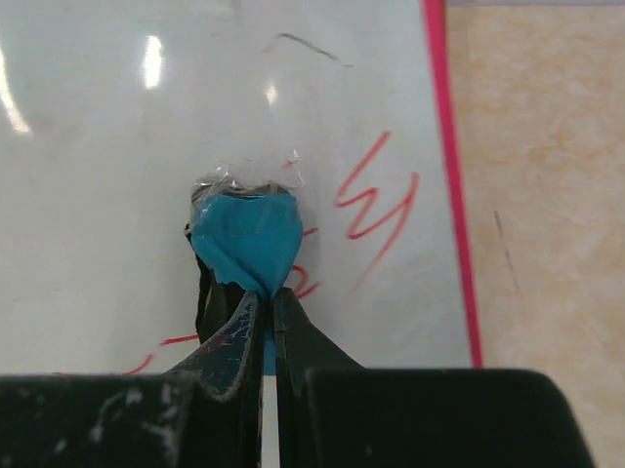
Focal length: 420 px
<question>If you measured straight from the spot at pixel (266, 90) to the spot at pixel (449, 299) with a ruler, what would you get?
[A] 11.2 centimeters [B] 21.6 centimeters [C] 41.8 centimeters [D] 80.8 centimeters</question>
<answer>B</answer>
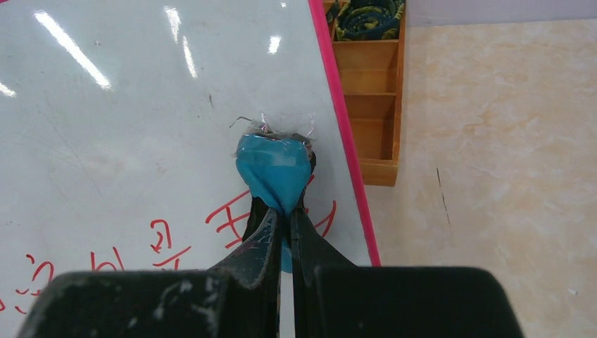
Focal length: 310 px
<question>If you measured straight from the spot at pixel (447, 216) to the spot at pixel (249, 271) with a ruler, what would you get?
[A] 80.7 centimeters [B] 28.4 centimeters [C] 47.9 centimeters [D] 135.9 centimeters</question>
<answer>B</answer>
